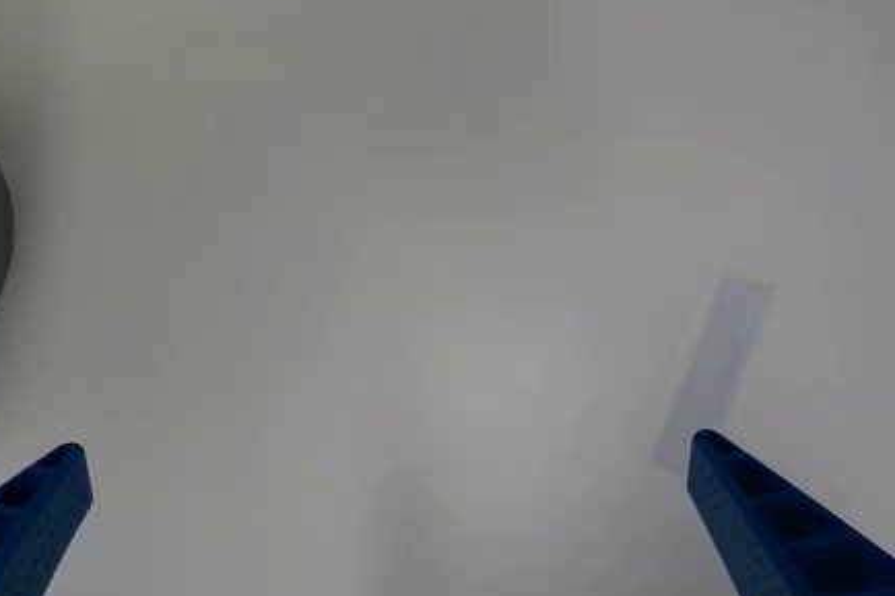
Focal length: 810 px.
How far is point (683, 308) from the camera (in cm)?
33.5
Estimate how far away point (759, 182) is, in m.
0.345
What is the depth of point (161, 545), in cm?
35.0
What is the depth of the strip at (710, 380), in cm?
33.2
